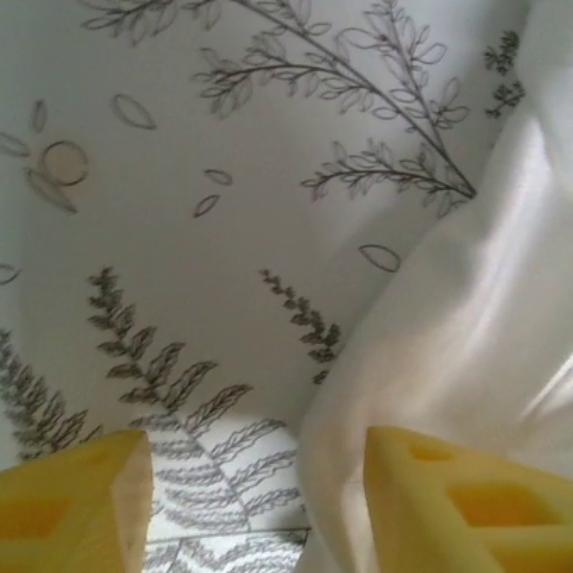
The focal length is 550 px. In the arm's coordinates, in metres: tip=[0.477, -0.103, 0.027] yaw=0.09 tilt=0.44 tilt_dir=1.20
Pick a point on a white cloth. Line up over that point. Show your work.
White cloth: at (527, 338)
Spot straight below the gripper: (249, 434)
Error right in the image ≈ 0.054 m
Error up in the image ≈ 0.016 m
Image right, in the arm's axes = (cos(yaw), sin(yaw)) = (cos(0.09), sin(0.09)) = (0.996, 0.090)
Image up, in the arm's axes = (-sin(yaw), cos(yaw)) = (-0.090, 0.996)
Move = error right × image right + error up × image up = 0.054 × (0.996, 0.090) + 0.016 × (-0.090, 0.996) = (0.052, 0.021) m
Goal = tip + move = (0.477, -0.103) + (0.052, 0.021) = (0.529, -0.082) m
Distance to move = √(0.052² + 0.021²) = 0.056 m
Lined up before the move (within 0.02 m)? 0.056 ≥ 0.02, so no
